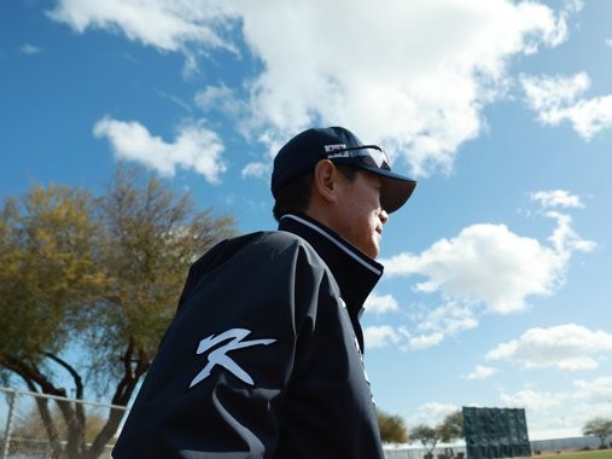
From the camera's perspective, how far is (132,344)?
1900cm

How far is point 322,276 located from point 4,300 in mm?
17035

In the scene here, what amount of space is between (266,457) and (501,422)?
74.6m

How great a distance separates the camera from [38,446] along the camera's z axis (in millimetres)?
13938

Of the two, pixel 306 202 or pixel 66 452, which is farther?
pixel 66 452

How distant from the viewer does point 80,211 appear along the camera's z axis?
17.8m

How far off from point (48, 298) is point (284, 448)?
55.2 ft

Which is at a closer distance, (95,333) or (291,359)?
(291,359)

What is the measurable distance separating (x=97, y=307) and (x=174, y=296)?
2170 mm

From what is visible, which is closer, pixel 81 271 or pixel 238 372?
pixel 238 372

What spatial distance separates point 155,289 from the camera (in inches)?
733

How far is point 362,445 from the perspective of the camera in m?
1.28

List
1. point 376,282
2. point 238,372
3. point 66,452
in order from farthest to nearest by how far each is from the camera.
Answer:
point 66,452
point 376,282
point 238,372

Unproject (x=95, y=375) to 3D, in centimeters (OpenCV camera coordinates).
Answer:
(-648, 470, 1958)

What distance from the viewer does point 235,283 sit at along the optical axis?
1.28m

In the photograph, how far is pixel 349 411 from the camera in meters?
1.27

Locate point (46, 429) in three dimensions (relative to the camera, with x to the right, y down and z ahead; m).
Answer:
(-6.64, 5.31, 16.28)

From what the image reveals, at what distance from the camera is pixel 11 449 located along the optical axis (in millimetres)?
11753

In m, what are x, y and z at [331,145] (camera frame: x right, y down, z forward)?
(0.09, -0.27, 1.92)

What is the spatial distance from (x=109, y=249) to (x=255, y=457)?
18.1m

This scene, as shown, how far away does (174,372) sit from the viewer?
117 centimetres

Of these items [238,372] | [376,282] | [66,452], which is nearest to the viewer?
[238,372]

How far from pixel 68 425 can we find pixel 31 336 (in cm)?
258
